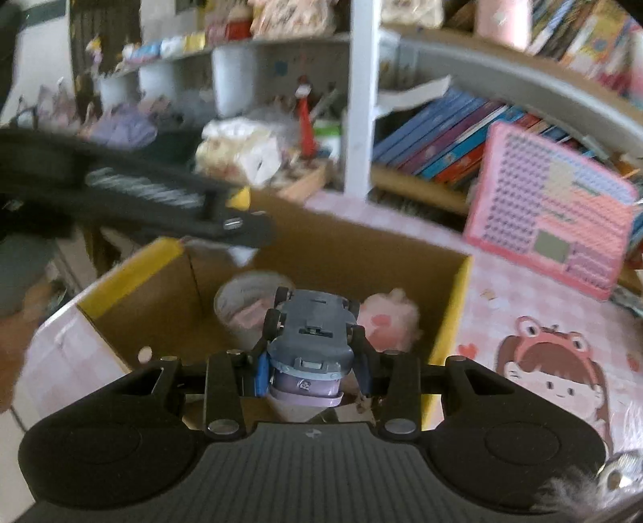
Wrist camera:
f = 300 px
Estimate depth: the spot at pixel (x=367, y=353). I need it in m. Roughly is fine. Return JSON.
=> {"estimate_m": 0.10}
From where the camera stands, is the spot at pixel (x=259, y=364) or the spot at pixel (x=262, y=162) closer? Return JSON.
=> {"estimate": "spot at pixel (x=259, y=364)"}
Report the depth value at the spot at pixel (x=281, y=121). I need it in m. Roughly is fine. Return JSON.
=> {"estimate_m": 0.57}
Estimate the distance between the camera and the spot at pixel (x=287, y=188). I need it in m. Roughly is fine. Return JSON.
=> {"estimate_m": 0.48}
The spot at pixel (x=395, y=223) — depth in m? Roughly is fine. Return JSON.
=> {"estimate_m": 0.49}
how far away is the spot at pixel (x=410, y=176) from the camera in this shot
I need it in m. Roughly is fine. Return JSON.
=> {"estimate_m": 0.55}
